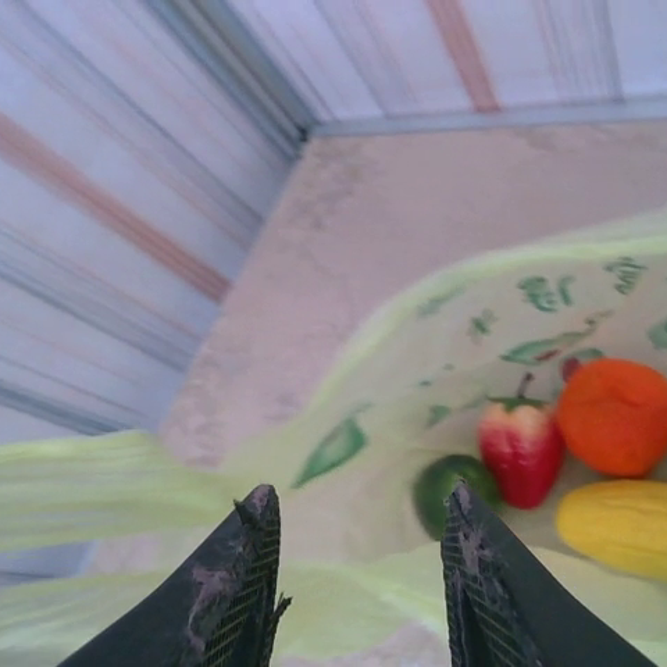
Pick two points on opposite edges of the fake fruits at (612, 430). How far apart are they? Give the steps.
Physical span ≈ 6.9 cm
Edges: (597, 470), (639, 364)
Apparent span = sqrt((639 - 597)^2 + (470 - 364)^2) = 114 px
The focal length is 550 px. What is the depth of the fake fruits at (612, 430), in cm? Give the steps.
Distance from the camera = focal length * physical span / apparent span = 550 * 6.9 / 114 = 33.3 cm
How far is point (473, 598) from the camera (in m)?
0.078
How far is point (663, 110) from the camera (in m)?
0.485
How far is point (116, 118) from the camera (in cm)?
60.5
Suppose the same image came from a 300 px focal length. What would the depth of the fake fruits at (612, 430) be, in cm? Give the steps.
Distance from the camera = focal length * physical span / apparent span = 300 * 6.9 / 114 = 18.2 cm
